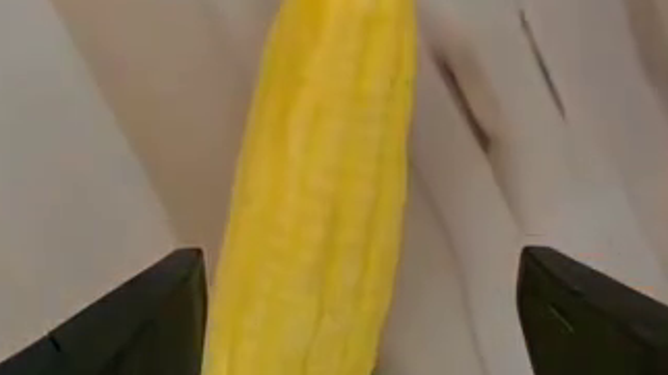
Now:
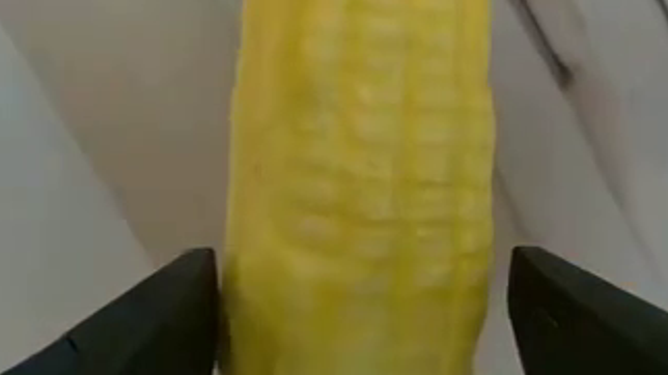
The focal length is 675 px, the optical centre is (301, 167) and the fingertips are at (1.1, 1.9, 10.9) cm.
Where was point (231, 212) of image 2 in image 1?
[228, 230]
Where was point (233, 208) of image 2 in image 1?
[230, 227]
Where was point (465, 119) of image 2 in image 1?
[385, 184]
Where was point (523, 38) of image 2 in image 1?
[457, 116]
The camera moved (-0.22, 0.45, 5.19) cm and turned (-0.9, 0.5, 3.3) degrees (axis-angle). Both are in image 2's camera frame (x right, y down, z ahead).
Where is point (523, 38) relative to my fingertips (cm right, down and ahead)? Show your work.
Match in image 1: (457, 116)
Lens distortion: small
Without the rotation = (457, 116) rotated by (0.9, -0.5, -3.3) degrees = (448, 97)
Disparity in x = 448 − 523 = -75 px
Pixels from centre = 448 − 301 = 147 px
Depth = (focal length × move right − pixels from centre × move ahead) ÷ disparity = (675 × (-0.22) − 147 × 5.19) ÷ (-75) = (-148.5 − 762.93) ÷ (-75) = -911.43 ÷ (-75) = 12.2 cm
Right of the camera = (x − centre x) × depth ÷ focal length = (523 − 301) × 12.2 ÷ 675 = 4.0 cm
Down from the camera = (y − centre y) × depth ÷ focal length = (38 − 167) × 12.2 ÷ 675 = -2.3 cm
Offset = (right, down, depth) − fingertips = (4.0, -2.3, 12.2) − (1.1, 1.9, 10.9) = (2.9, -4.2, 1.3) cm
Would the fingertips close on that exact spot? no
